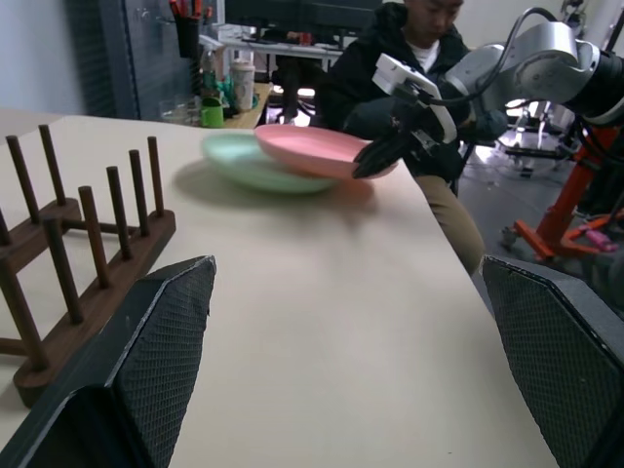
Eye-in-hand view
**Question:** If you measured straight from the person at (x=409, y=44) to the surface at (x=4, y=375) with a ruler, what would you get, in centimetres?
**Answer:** Approx. 113.0 cm.

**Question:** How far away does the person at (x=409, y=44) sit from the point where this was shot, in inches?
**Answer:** Approx. 41.5 in.

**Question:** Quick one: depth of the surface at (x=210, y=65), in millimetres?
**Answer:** Approx. 1272 mm.

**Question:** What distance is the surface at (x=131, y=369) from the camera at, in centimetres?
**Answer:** Approx. 6.0 cm.

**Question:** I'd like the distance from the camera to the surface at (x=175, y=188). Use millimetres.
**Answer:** Approx. 451 mm.

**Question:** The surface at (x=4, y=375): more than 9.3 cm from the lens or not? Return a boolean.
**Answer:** True

